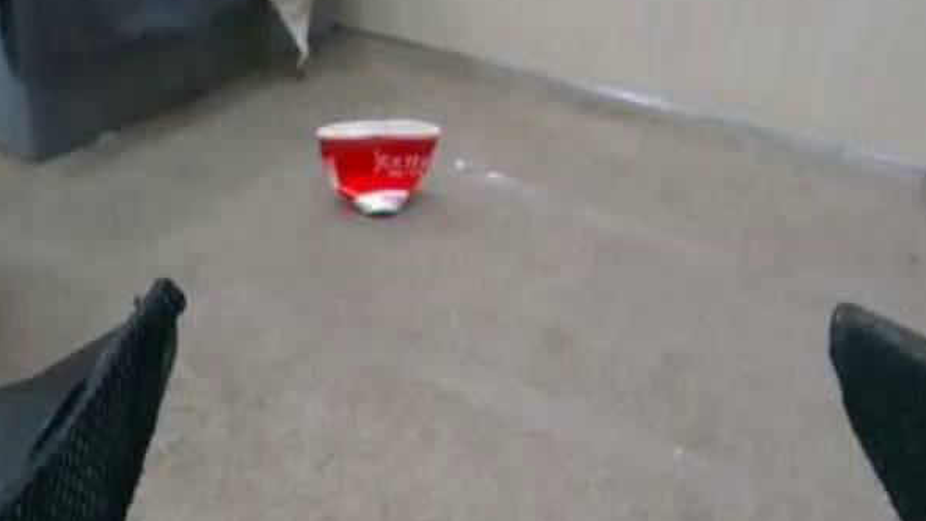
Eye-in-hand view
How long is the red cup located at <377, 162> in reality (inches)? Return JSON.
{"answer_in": 5.4}
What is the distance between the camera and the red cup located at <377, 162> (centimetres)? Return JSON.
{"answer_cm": 100.7}
